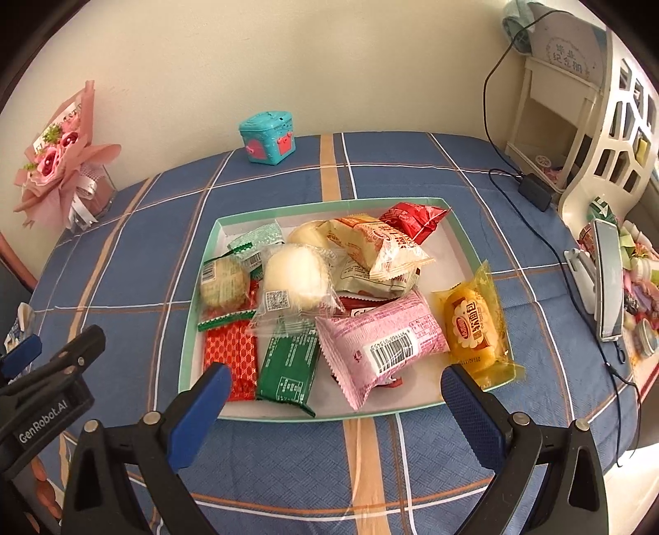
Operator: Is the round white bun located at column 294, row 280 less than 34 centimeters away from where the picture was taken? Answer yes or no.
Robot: yes
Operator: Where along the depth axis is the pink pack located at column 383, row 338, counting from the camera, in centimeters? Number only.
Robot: 15.7
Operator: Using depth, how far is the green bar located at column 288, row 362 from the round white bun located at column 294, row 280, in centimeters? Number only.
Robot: 6.5
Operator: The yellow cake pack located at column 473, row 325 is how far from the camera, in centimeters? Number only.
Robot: 17.7
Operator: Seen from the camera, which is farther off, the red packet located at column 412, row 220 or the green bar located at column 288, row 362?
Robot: red packet
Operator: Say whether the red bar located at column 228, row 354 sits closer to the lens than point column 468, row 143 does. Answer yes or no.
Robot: yes
